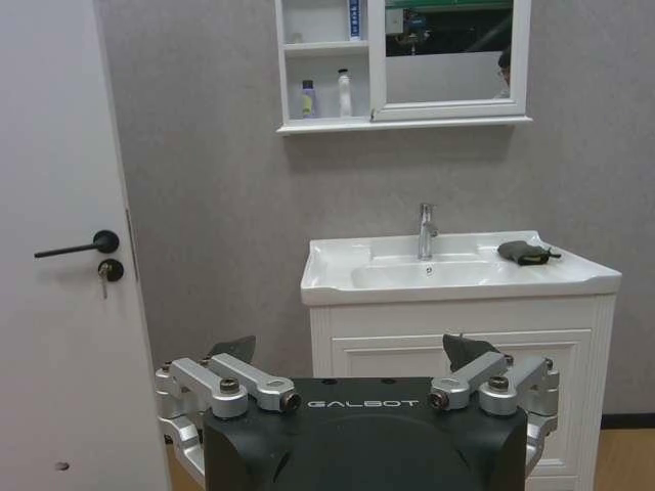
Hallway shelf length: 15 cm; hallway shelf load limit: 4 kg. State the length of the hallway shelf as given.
The hallway shelf is given as 15 cm long.
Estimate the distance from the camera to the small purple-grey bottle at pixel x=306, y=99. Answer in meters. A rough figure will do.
1.2
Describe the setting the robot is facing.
It is a bathroom-like area with a white sink vanity and a wall cabinet against a grey wall, next to a white door.
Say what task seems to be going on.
The gripper is facing the washbasin and holding nothing visible, so the exact task is unclear, though it may be about to tidy or clean there.
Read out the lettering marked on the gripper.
The gripper is marked with the word GALBOT in light letters.
